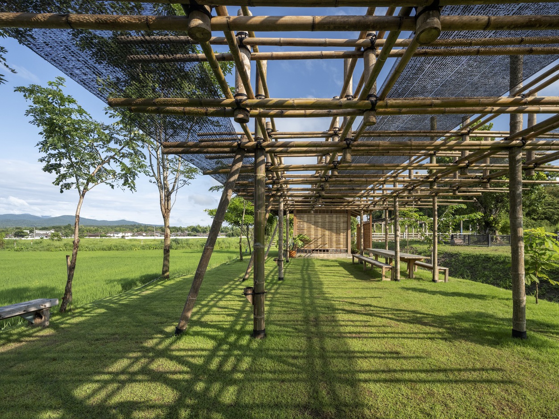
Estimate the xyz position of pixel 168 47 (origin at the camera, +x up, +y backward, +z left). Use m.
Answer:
(1.84, -3.53, 1.26)

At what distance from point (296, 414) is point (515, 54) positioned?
4269 millimetres

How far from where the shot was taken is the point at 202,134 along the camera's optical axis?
17.6ft

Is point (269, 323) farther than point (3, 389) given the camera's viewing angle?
Yes

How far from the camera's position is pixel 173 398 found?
3.36 metres

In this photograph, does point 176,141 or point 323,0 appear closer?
point 323,0

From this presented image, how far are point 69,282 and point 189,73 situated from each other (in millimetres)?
5447

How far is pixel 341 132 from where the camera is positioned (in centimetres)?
516

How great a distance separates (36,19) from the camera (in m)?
2.59

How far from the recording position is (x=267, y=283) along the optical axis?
9.38m

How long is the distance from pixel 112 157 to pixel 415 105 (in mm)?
7093

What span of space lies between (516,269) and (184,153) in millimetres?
5764

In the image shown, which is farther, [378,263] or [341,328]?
[378,263]

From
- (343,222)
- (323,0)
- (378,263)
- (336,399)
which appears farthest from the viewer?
(343,222)

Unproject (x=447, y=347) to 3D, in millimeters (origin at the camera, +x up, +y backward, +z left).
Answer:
(-2025, -4348, -2477)

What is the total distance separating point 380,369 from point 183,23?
428 cm

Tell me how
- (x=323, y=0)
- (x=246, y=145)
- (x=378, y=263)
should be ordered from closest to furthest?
(x=323, y=0), (x=246, y=145), (x=378, y=263)

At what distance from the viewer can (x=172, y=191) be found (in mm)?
11339

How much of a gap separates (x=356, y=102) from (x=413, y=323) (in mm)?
4140

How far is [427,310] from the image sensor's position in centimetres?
613

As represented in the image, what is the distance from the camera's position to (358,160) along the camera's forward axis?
7.34 m

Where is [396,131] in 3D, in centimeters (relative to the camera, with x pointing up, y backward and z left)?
(137, -523, -206)

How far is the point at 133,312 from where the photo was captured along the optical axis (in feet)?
21.1
